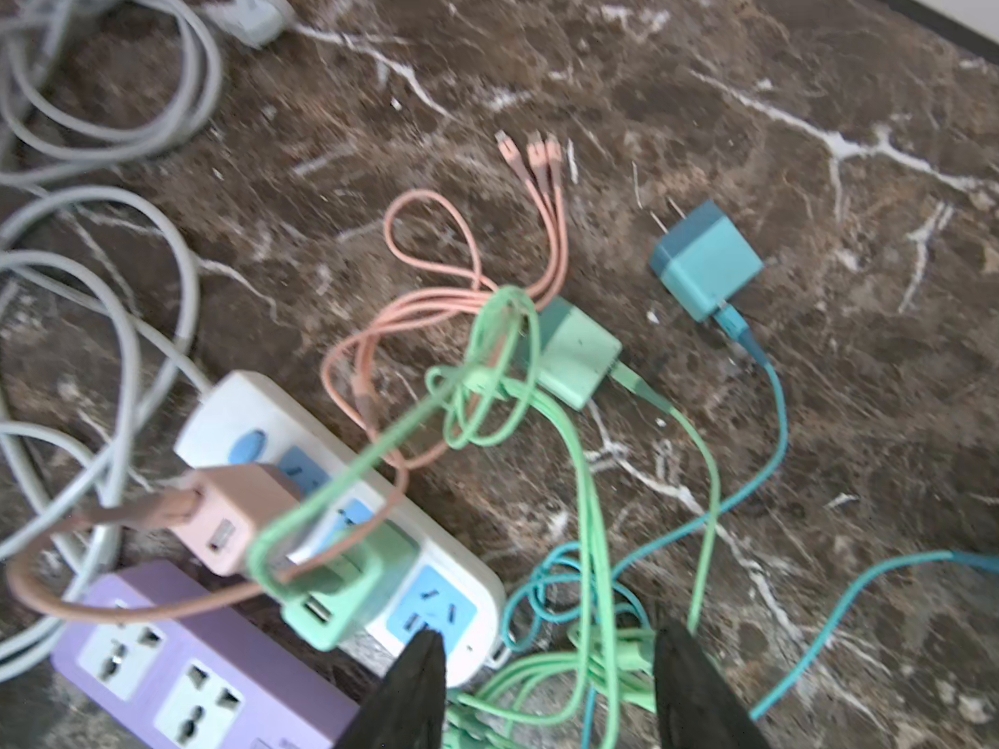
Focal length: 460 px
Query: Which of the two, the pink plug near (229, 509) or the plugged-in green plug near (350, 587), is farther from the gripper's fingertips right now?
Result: pink plug
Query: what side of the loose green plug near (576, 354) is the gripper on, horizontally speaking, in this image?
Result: left
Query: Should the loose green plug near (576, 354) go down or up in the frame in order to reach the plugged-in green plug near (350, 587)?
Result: down
